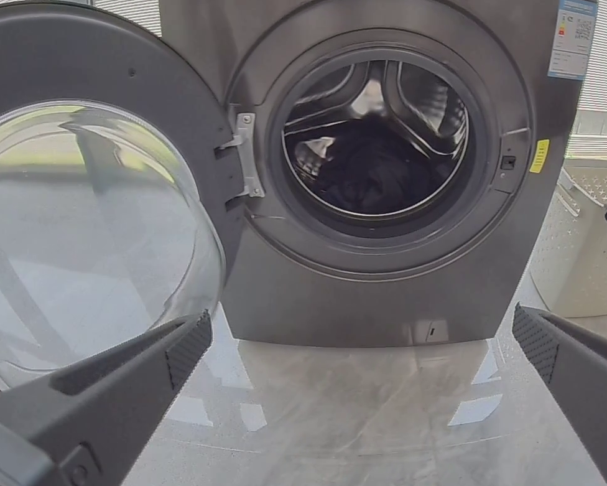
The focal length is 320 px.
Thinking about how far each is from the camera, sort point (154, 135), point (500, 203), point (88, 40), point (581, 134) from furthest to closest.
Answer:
point (581, 134) > point (500, 203) > point (154, 135) > point (88, 40)

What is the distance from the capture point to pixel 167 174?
0.301m

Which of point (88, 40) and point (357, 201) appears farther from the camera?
point (357, 201)

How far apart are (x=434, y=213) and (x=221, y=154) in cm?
34.1

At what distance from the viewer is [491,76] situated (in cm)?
32.9

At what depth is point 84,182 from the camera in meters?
0.269

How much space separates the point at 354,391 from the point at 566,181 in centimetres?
64.2

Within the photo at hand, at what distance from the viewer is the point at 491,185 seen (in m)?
0.430

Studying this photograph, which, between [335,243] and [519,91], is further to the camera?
[335,243]

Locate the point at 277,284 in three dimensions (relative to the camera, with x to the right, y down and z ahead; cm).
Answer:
(-4.8, 7.5, 60.4)

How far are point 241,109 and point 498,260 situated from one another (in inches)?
19.34

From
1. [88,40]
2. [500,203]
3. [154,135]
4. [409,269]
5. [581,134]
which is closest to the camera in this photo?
[88,40]

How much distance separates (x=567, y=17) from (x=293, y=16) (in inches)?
13.92

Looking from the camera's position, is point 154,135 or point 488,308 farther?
point 488,308

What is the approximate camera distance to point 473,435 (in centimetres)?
54.2

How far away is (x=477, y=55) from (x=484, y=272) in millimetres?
381

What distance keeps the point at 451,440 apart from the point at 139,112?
705mm

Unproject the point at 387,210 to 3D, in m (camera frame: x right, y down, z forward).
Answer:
(0.150, -0.056, 0.567)

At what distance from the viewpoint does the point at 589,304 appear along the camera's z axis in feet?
2.079

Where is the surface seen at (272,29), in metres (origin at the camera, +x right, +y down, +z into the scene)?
(-0.045, -0.248, 0.329)

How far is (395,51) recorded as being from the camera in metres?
0.325

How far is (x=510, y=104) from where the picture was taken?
1.136ft

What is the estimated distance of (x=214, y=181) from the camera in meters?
0.394
